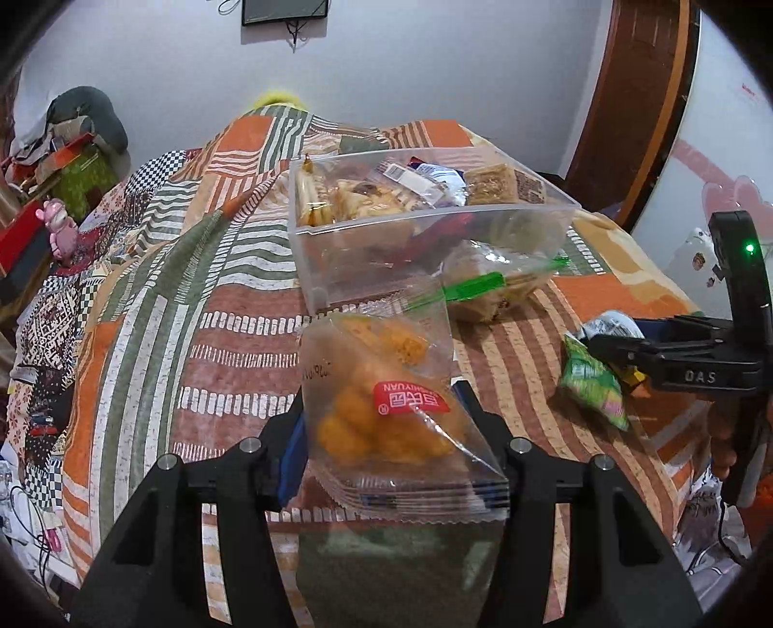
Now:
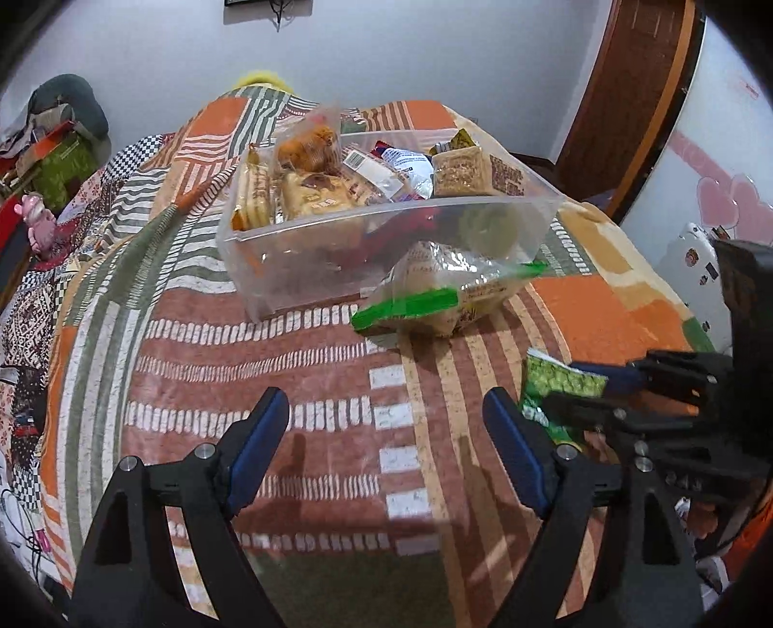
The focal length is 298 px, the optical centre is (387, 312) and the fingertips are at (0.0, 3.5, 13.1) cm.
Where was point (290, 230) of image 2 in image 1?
[354, 227]
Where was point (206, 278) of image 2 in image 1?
[258, 277]
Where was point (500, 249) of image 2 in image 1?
[526, 250]
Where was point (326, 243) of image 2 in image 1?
[380, 243]
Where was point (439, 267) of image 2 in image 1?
[484, 259]
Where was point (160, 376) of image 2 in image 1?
[216, 363]
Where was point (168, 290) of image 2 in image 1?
[221, 286]
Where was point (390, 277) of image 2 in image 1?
[440, 270]
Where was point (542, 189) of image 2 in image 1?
[559, 198]
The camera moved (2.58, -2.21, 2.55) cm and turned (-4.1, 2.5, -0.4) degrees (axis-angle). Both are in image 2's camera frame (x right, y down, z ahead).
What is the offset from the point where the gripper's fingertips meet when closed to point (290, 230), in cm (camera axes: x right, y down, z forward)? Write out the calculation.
Match in image 1: (354, 227)
Lens distortion: too large to triangulate
Depth by eye ≈ 15.3 cm
Right of the camera ≈ -5.4 cm
Down from the camera ≈ -4.5 cm
Offset = (right, down, depth) − fingertips = (-5.4, -4.5, 15.3) − (0.0, 3.5, 13.1) = (-5.4, -8.0, 2.2) cm
Would closing now pinch that exact spot? no
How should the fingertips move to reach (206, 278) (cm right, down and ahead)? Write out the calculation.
Match in image 1: (258, 277)
Lens distortion: too large to triangulate
Depth by eye ≈ 21.9 cm
Right of the camera ≈ -15.5 cm
Down from the camera ≈ -2.8 cm
Offset = (right, down, depth) − fingertips = (-15.5, -2.8, 21.9) − (0.0, 3.5, 13.1) = (-15.5, -6.3, 8.8) cm
Would closing now pinch that exact spot? no
